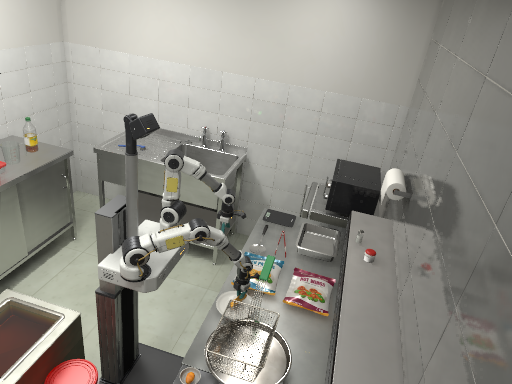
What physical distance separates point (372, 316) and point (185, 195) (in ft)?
6.467

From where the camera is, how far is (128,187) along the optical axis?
67.56 inches

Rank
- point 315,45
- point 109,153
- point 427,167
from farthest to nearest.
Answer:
point 109,153 → point 315,45 → point 427,167

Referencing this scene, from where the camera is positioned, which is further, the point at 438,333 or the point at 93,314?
the point at 93,314

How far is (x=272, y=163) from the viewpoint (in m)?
3.714

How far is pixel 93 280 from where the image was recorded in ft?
10.722

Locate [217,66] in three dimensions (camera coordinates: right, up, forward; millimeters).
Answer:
(-335, 1092, 3463)

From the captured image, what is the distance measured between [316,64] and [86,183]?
280.7 cm

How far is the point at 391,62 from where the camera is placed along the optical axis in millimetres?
3087

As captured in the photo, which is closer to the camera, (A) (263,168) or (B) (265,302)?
(B) (265,302)

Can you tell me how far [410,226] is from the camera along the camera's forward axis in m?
2.120

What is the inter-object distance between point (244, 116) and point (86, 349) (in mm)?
2224

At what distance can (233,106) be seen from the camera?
140.90 inches

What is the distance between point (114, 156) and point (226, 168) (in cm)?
99.6

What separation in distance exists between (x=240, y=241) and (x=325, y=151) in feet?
4.129

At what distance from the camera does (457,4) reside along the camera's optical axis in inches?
90.35

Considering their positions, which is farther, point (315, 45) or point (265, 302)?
point (315, 45)

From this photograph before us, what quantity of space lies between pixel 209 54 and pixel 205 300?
6.822 ft

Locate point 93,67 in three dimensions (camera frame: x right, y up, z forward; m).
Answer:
(-1.545, 1.184, 3.783)

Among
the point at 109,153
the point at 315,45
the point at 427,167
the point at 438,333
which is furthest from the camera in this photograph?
the point at 109,153

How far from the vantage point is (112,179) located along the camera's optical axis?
138.10 inches

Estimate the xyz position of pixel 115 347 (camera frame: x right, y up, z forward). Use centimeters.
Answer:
(-73.3, -81.1, 207.5)

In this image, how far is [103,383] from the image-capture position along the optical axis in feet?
7.281
